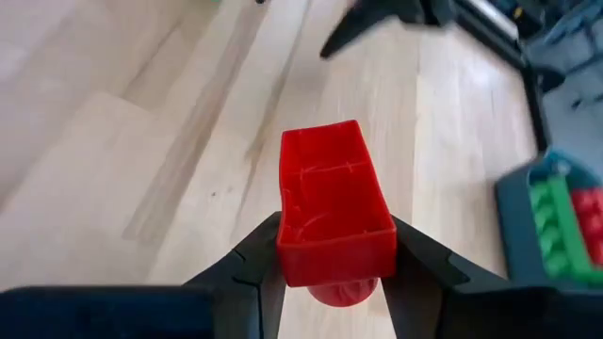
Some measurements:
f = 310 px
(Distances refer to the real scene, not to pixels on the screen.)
Any idea how far pixel (510, 317) is from pixel (69, 66)?
about 30.3 cm
Can you tell me whether the red block at (335, 212) or pixel (141, 277) is closer to the camera?
the red block at (335, 212)
depth of pixel (510, 317)
about 4.4 cm
I'm checking: pixel (488, 84) further than 90 cm from the camera? Yes or no?
no
At what distance from the camera does pixel (306, 262) appear?
about 8.3 cm
For this image, determine the depth of pixel (229, 96).
about 29.3 cm
